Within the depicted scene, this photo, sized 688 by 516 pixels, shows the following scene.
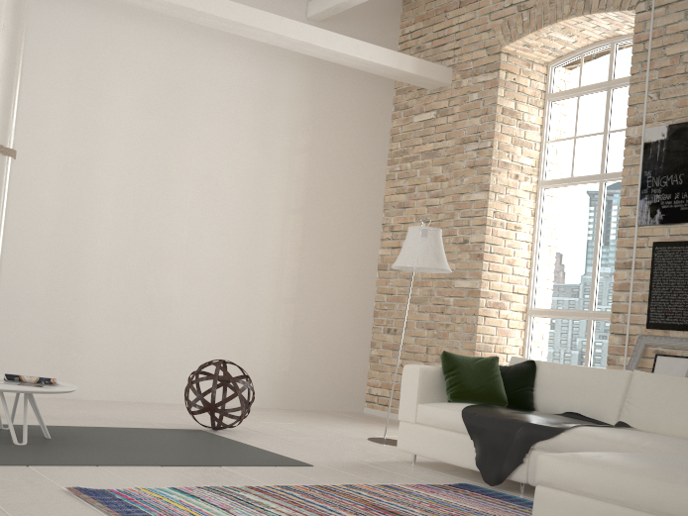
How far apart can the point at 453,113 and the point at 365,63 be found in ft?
3.59

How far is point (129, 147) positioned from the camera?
26.7ft

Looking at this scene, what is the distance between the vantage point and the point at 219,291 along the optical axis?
8.71 metres

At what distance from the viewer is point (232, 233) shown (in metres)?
8.81

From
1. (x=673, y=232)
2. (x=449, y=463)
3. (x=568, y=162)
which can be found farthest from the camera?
(x=568, y=162)

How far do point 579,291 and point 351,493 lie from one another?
462 cm

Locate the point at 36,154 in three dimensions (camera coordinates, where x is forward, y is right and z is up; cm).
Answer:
(760, -272, 93)

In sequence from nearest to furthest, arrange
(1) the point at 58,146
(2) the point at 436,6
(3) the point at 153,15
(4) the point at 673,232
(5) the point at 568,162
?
(4) the point at 673,232, (1) the point at 58,146, (3) the point at 153,15, (5) the point at 568,162, (2) the point at 436,6

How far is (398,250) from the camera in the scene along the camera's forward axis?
9686 millimetres

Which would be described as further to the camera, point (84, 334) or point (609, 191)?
point (609, 191)

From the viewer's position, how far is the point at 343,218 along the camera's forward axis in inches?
380

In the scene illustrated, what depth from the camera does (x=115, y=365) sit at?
8.02 metres

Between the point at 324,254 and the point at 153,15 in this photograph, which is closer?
the point at 153,15

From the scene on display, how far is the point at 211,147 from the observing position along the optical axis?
8678 mm

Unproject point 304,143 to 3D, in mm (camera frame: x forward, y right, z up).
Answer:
(9351, -419, 1207)

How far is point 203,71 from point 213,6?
1050 millimetres

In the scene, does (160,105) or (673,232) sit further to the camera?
(160,105)

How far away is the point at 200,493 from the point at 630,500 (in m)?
1.88

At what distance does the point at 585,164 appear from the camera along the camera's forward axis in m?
8.78

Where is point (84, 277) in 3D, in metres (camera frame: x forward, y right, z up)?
(7.85, -2.36, -0.18)

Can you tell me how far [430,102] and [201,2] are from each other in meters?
2.95

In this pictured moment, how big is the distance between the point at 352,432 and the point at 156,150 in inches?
126

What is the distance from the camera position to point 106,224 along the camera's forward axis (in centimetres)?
800
